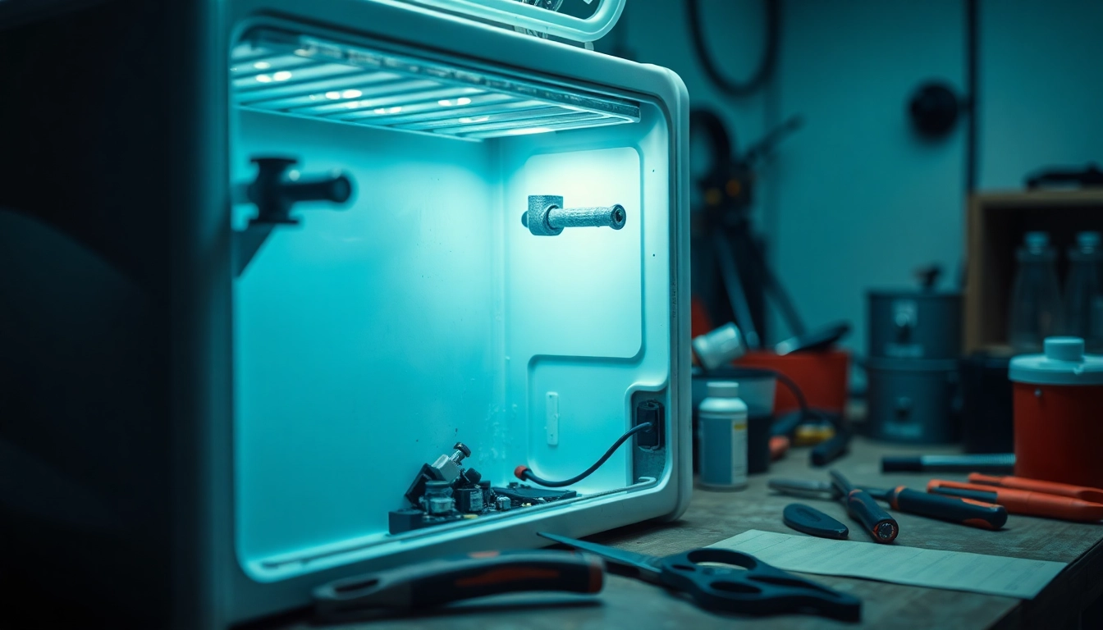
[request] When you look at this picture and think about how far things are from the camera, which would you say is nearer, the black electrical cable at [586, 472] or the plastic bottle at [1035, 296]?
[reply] the black electrical cable
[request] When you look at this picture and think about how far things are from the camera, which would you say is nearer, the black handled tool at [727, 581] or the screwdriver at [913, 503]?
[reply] the black handled tool
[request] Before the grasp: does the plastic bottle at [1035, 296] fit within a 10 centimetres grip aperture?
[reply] yep
